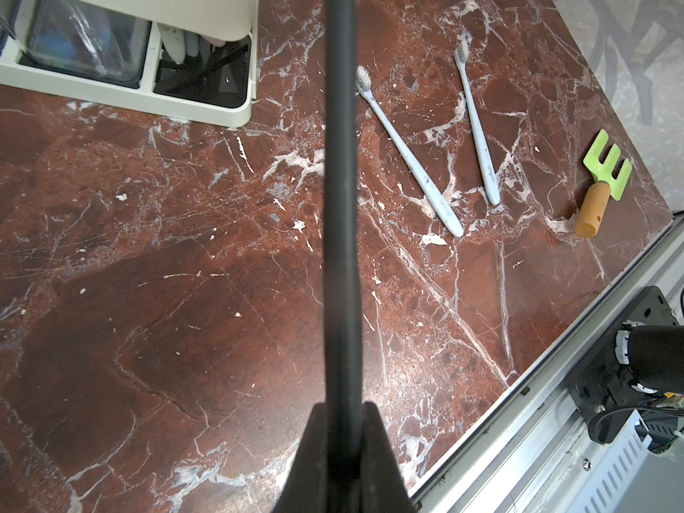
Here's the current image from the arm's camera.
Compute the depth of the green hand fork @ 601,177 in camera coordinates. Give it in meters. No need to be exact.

roughly 0.37 meters

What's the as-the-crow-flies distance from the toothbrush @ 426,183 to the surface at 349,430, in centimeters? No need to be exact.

roughly 25 centimeters

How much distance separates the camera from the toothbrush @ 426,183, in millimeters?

roughly 284 millimeters

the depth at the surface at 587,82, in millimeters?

roughly 423 millimeters

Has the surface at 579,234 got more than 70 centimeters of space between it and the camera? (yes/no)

no

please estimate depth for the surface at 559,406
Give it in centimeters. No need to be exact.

roughly 29 centimeters

